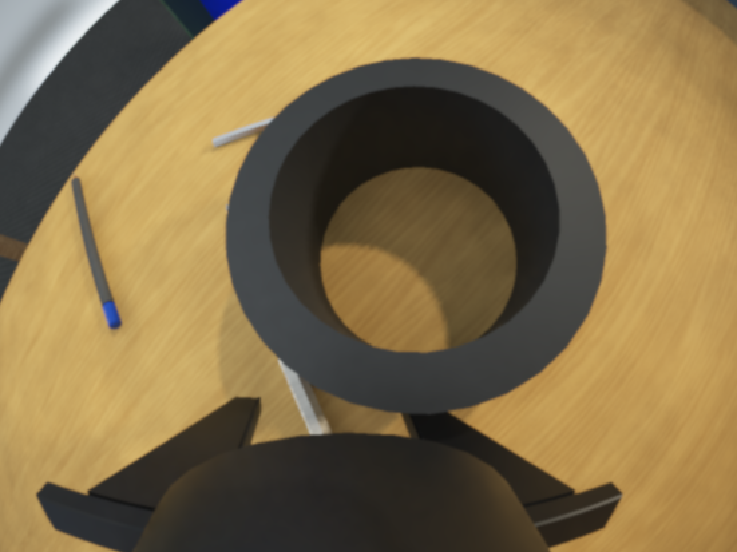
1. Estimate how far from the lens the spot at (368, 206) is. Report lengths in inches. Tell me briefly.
Its depth is about 5 inches.
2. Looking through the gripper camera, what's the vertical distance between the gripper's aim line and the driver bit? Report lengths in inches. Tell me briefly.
You need 4 inches up.
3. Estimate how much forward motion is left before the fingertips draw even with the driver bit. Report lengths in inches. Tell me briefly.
Something like 3 inches.
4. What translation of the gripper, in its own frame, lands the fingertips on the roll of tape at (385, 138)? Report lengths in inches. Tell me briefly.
You'd move 1 inch right, 4 inches up and 1 inch forward.
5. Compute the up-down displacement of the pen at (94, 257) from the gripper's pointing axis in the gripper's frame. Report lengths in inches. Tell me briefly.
2 inches up in the wrist view.
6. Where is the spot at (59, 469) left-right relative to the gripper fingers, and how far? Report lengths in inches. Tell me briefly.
That's 7 inches left.
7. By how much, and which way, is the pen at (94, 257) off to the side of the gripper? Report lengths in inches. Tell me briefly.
Looks like 5 inches left.
